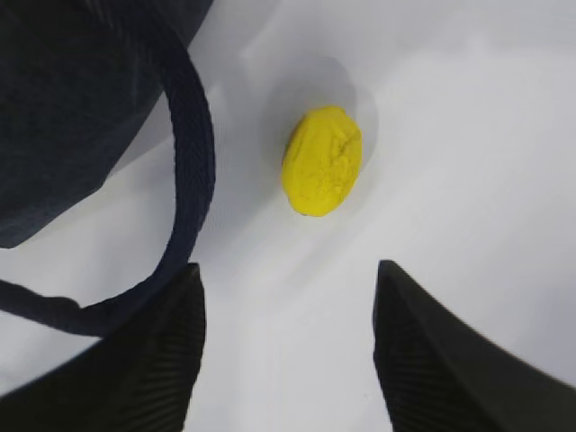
Is the bumpy yellow oval lemon at (322, 174) located on the left relative to the gripper in this image?
[a] Yes
[b] No
=> b
How far ahead of the fingertips is the bumpy yellow oval lemon at (322, 174), measured along the gripper's pointing direction?
[a] 57.3 centimetres
[b] 15.8 centimetres
[c] 30.1 centimetres
[d] 8.3 centimetres
=> b
